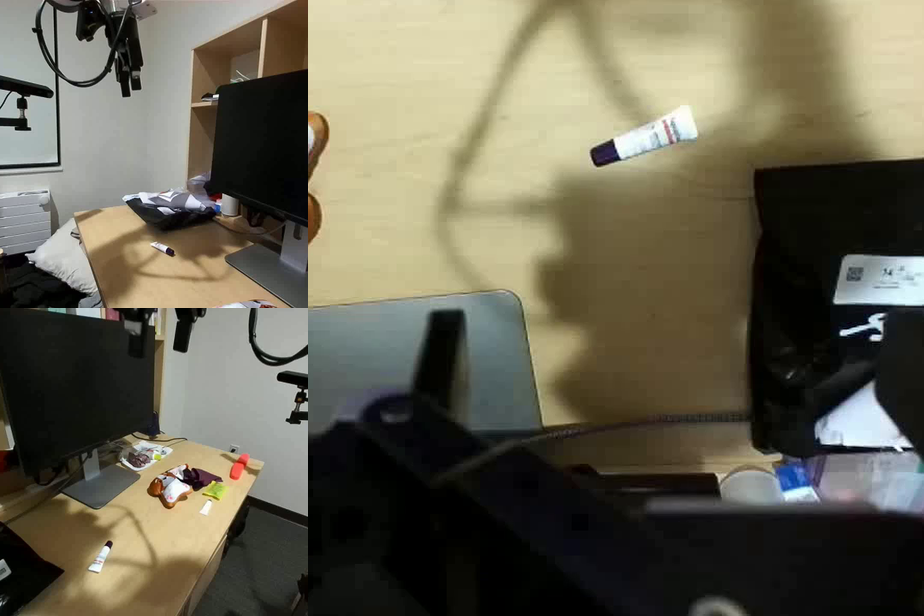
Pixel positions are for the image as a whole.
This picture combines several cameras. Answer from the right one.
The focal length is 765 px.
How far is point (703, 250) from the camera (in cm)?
65.4
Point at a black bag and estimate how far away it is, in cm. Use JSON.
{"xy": [832, 201], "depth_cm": 60.2}
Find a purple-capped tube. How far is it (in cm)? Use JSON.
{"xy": [645, 135], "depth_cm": 60.4}
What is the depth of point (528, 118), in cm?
60.8
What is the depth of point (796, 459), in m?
0.727
